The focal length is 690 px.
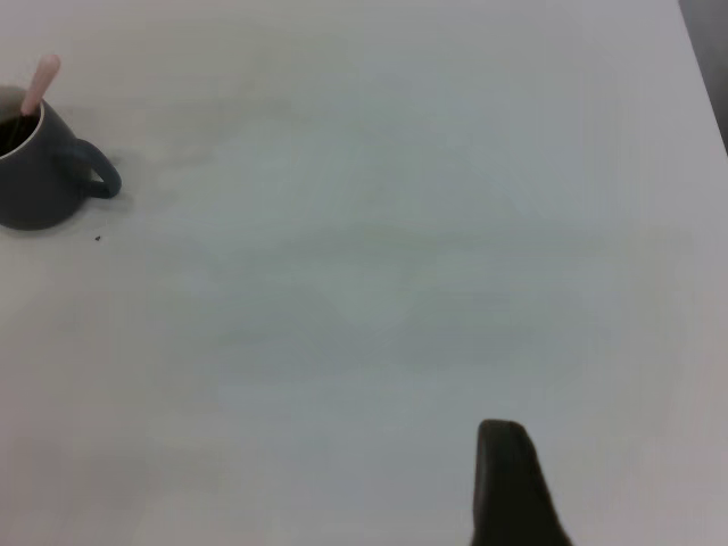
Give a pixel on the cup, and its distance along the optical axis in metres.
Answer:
(41, 172), 0.527 metres

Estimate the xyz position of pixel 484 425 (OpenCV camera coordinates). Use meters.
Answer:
(0.088, 0.103, 0.484)

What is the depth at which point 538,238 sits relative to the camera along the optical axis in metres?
0.56

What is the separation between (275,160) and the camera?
2.015 ft

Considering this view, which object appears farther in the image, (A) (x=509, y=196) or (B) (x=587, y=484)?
(A) (x=509, y=196)

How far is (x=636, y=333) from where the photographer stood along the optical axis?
51.9 cm

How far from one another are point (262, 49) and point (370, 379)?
36.5 centimetres

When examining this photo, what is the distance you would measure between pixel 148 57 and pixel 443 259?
1.195 feet

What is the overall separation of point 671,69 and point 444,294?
0.33 metres

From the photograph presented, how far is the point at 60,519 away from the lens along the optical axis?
1.512ft

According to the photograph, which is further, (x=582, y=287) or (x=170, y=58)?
(x=170, y=58)

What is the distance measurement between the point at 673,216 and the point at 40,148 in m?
0.50

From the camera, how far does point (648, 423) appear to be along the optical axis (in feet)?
1.59

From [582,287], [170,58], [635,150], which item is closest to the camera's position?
[582,287]

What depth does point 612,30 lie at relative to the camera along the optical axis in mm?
685

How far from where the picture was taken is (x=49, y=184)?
0.54m

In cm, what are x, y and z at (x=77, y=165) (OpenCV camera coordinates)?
(-22.5, -9.1, 56.0)

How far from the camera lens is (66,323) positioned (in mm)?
537
